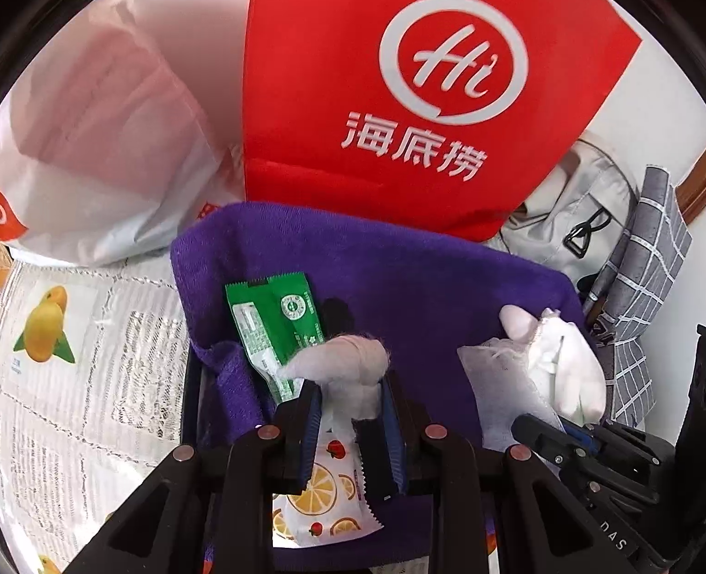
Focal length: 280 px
The range from the camera to the spot at pixel (259, 300) is sixteen centimetres.
Straight-line distance, the spot at pixel (358, 325) to the spot at pixel (348, 189): ten centimetres.
Along the optical axis, the spot at pixel (460, 373) is offset behind the spot at pixel (373, 465) by five centimetres.
Of the two, the spot at pixel (348, 189) and the spot at pixel (126, 183), the farther is the spot at pixel (348, 189).
The distance separating the spot at pixel (394, 521) and the spot at pixel (460, 373) is roughly eleven centimetres.
The spot at pixel (358, 325) lies at roughly nineteen centimetres from the camera.
From where the picture was taken, the spot at pixel (394, 521) is about twelve centimetres away.
